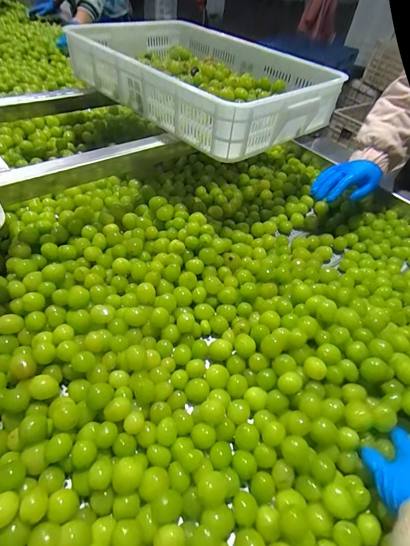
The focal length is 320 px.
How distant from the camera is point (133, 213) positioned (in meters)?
0.662

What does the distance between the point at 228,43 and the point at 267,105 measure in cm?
55.0

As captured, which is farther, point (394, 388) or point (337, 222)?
point (337, 222)

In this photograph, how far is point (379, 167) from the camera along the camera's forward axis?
0.702 m

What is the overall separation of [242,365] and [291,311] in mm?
124

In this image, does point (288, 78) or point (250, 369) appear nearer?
point (250, 369)

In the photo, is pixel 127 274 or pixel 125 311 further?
pixel 127 274

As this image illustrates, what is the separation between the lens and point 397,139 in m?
0.710

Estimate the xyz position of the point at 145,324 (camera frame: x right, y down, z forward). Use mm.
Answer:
(-96, 82, 507)

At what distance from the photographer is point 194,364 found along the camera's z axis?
465 mm

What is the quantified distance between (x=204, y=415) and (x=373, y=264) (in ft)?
1.618

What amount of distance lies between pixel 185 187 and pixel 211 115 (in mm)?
312

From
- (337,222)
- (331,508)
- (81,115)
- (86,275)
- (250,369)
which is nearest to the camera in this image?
(331,508)

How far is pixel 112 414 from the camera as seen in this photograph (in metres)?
0.397

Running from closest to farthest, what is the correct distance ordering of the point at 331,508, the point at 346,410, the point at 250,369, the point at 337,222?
the point at 331,508
the point at 346,410
the point at 250,369
the point at 337,222

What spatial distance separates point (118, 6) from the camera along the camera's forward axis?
5.636 ft

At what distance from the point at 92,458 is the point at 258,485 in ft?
0.649

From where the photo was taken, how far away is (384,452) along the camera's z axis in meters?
0.387

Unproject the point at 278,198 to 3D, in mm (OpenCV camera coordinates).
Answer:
(195, -198, 842)

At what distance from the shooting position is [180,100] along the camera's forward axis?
605 millimetres

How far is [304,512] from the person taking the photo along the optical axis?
35.0 centimetres

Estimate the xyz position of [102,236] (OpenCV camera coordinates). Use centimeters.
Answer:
(-20.0, -7.2, 61.6)

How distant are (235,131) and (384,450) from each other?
20.65 inches
